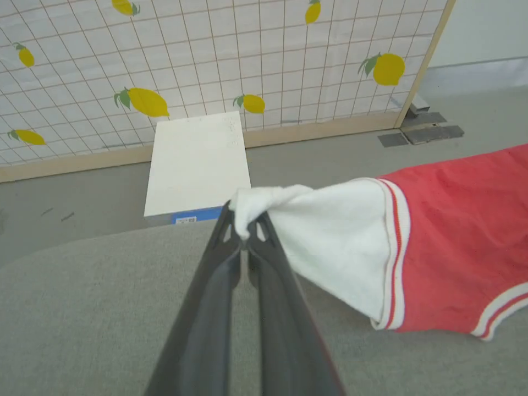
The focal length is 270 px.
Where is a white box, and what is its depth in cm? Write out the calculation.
Position in the image: (198, 165)
Edge pixels: (149, 176), (247, 162)
Size in pixels = sqrt((247 - 149)**2 + (176 - 162)**2) = 99 px
Physical size ~ 22.6 cm
Distance from the camera = focal length * physical size / size in pixels = 270 * 22.6 / 99 = 61.6 cm
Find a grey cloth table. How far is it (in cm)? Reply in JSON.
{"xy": [75, 308], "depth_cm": 22.4}
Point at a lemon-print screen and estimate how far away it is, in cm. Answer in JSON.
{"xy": [157, 66], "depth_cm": 59.6}
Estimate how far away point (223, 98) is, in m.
0.680
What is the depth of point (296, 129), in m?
0.784
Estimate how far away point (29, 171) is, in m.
0.822
